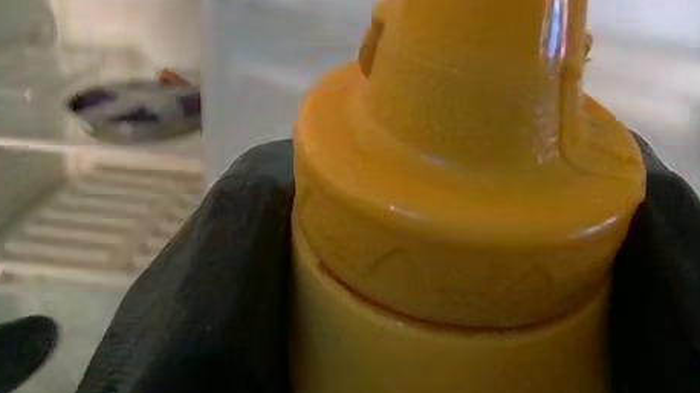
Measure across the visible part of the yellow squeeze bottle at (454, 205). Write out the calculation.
Real size ≈ 3.5 cm
Edge pixels: (295, 203), (635, 208)
Size in pixels = √((635 - 295)² + (208 - 203)²) = 340 px
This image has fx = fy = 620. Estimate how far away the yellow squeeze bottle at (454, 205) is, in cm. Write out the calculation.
Distance from the camera = focal length × real size / size in pixels = 620 × 3.5 / 340 = 6.4 cm
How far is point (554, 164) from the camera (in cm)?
6.3
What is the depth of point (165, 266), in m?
0.062
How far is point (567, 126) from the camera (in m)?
0.063
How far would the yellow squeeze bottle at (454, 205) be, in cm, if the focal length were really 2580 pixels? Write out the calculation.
Distance from the camera = focal length × real size / size in pixels = 2580 × 3.5 / 340 = 26.6 cm
